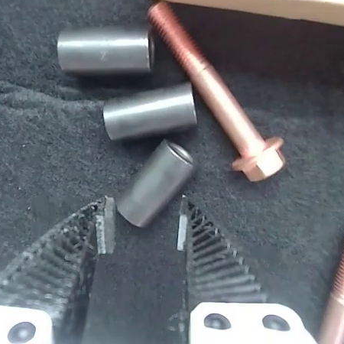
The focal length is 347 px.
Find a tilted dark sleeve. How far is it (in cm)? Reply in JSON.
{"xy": [156, 182], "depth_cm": 14.1}
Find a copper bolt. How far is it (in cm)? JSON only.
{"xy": [213, 95], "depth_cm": 13.6}
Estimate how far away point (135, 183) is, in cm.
14.6
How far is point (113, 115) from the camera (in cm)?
13.9
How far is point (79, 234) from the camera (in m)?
0.112
